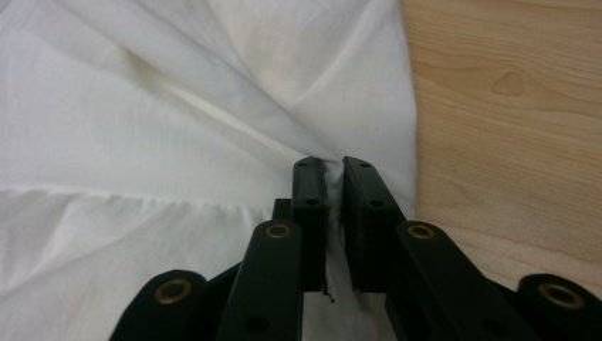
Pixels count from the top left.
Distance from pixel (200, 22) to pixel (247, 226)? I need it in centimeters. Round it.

~12 cm

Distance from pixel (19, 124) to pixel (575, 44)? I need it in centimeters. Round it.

~26 cm

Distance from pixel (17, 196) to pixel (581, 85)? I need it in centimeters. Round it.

~23 cm

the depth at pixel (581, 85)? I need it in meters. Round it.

~0.13 m

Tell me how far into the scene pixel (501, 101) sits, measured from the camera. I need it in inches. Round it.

~5 in

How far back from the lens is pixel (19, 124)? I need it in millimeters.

~142 mm

